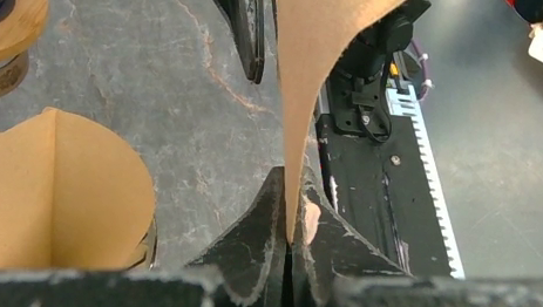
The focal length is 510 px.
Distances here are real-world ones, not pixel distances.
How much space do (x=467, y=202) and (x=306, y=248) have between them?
505 millimetres

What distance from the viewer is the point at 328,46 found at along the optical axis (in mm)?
106

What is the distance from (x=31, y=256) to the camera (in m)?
0.291

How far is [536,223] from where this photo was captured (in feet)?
1.826

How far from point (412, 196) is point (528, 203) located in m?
0.152

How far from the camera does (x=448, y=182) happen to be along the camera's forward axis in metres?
0.554

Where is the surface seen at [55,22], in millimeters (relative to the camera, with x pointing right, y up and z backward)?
(-223, 136, -527)

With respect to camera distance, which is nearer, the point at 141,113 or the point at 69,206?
the point at 69,206

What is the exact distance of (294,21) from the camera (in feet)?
0.375

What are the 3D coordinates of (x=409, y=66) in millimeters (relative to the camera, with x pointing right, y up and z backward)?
(176, 111, -630)

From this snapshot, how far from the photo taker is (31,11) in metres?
0.347

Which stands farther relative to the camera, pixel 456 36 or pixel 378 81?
pixel 456 36

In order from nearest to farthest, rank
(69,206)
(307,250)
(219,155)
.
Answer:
1. (307,250)
2. (69,206)
3. (219,155)

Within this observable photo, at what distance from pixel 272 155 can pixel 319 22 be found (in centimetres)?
40.6

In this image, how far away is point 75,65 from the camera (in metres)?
0.506

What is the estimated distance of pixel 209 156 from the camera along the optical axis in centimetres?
49.4

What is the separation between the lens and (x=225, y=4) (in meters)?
0.197

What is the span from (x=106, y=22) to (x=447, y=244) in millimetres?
426

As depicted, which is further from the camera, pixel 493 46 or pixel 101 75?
pixel 493 46

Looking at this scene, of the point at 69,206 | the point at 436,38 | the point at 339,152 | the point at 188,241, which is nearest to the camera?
the point at 69,206

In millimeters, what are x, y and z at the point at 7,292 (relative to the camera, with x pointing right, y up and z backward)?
(-17, -9, -35)

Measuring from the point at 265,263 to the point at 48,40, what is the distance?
0.504 m

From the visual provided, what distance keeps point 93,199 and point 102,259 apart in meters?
0.038
